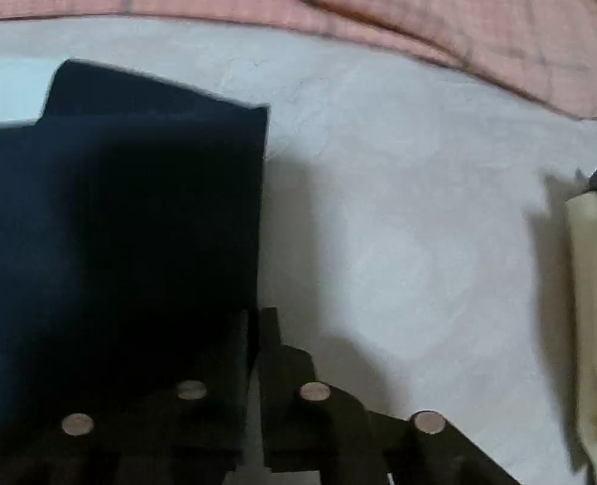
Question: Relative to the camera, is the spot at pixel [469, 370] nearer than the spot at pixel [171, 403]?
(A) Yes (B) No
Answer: (B)

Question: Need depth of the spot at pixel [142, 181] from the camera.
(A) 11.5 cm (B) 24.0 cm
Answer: (A)

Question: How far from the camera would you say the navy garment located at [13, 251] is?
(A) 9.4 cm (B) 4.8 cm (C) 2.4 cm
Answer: (A)

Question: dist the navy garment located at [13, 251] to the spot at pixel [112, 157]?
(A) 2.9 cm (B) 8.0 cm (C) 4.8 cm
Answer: (C)

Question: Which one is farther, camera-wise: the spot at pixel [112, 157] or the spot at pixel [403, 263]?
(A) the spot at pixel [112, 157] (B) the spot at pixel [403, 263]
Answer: (B)

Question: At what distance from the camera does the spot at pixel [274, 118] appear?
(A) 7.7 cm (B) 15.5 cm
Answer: (B)

